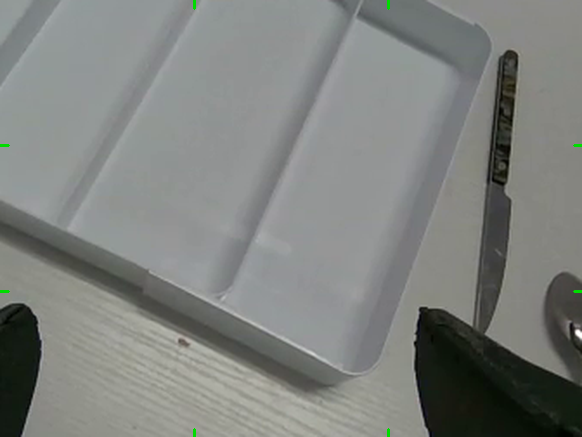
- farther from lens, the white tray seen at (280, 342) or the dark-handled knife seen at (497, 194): dark-handled knife
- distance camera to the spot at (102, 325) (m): 0.377
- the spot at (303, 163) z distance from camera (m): 0.450
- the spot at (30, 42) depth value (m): 0.426
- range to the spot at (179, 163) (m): 0.424
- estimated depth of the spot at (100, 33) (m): 0.442
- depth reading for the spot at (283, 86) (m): 0.467
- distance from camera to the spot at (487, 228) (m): 0.471
